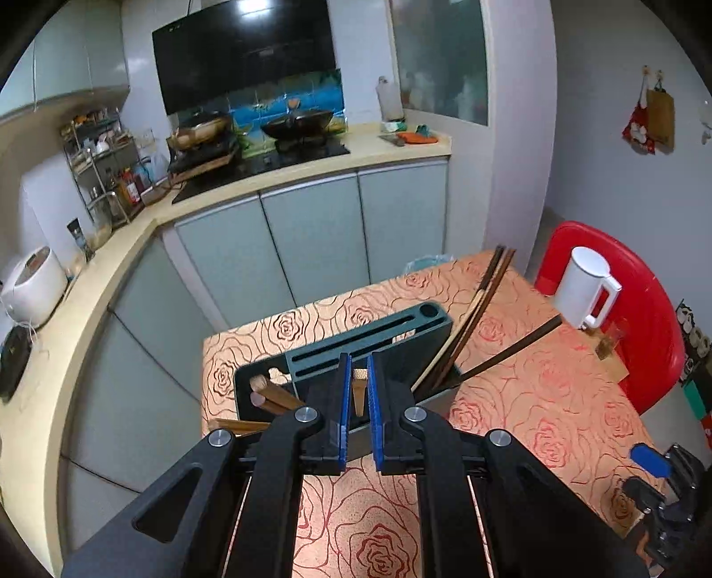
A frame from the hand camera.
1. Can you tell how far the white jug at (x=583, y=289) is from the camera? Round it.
56 cm
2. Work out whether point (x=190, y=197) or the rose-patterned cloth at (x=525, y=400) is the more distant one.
point (x=190, y=197)
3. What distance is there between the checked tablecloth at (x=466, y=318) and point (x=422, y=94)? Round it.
not in frame
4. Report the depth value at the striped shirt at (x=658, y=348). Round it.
no striped shirt in this image
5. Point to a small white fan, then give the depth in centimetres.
small white fan not found
